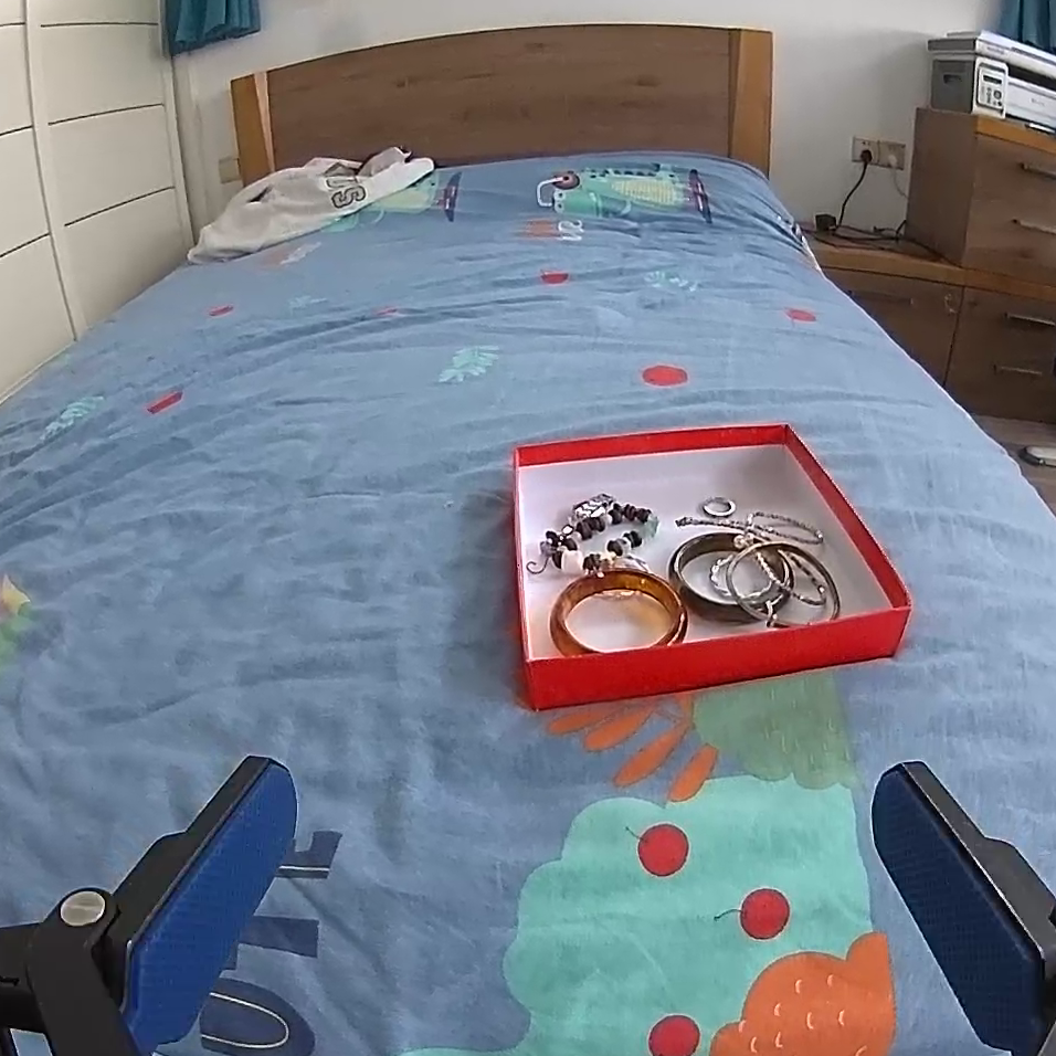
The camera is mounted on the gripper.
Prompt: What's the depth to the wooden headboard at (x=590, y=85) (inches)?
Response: The camera is 59.8 inches from the wooden headboard at (x=590, y=85).

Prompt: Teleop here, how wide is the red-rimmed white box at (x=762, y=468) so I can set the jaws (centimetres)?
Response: I'd estimate 21.9 centimetres.

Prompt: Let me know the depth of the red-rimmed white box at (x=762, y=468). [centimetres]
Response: About 49.4 centimetres.

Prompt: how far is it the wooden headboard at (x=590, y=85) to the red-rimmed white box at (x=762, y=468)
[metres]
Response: My estimate is 1.610 metres.

